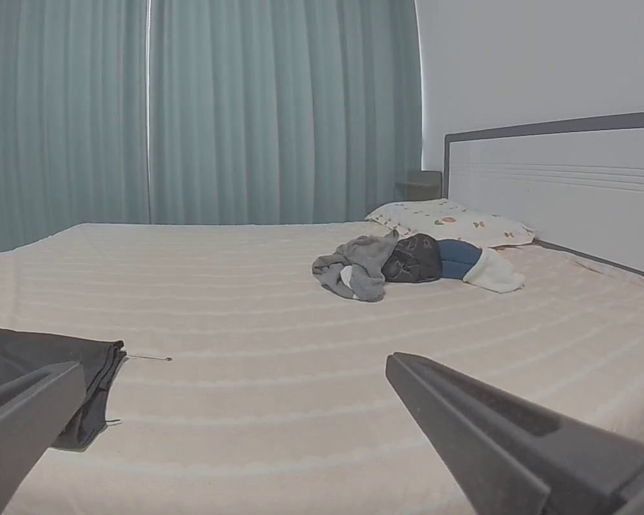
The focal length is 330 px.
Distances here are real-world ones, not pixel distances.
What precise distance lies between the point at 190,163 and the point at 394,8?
63.43 inches

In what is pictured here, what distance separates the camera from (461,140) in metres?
1.63

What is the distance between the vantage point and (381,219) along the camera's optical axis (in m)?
1.64

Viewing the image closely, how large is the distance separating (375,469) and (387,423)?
71 mm

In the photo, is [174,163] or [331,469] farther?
[174,163]

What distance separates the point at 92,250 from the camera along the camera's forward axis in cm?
99.0

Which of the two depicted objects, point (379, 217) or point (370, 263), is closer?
point (370, 263)

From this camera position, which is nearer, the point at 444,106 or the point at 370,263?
the point at 370,263

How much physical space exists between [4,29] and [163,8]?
1.17 metres

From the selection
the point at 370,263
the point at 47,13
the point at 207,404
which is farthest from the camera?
the point at 47,13

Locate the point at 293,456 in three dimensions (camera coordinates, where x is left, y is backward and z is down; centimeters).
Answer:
(2.0, -34.0, 21.3)

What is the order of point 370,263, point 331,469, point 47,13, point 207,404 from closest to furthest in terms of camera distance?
1. point 331,469
2. point 207,404
3. point 370,263
4. point 47,13

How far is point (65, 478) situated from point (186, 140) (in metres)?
1.80

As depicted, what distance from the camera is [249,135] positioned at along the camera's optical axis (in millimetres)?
1793

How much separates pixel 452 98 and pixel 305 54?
86.6 centimetres

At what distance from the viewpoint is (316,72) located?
1.78m

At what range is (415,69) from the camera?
1.92m

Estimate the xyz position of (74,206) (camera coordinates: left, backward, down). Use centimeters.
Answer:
(149.5, -165.1, -27.5)

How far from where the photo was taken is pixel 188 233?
1388mm

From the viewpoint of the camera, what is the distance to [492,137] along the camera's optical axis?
1.41m

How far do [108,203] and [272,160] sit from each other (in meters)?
1.04

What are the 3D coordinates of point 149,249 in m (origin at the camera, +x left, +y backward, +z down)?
(0.604, -1.077, -0.013)

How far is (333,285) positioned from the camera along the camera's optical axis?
802 millimetres
